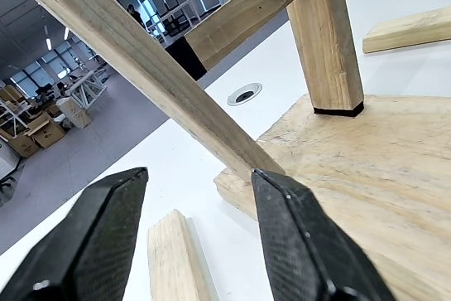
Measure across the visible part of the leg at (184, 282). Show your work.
Physical size ≈ 3.8 cm
Endpoints: (150, 292), (204, 277)
Size in pixels = √((204 − 150)² + (292 − 277)²) = 56 px
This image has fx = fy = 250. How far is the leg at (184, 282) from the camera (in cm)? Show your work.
Distance = focal length × physical size / size in pixels = 250 × 3.8 / 56 = 17.0 cm
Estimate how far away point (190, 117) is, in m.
0.140
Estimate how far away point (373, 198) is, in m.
0.140
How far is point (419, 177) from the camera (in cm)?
13.6
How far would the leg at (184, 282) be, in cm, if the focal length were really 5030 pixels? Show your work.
Distance = focal length × physical size / size in pixels = 5030 × 3.8 / 56 = 341.3 cm
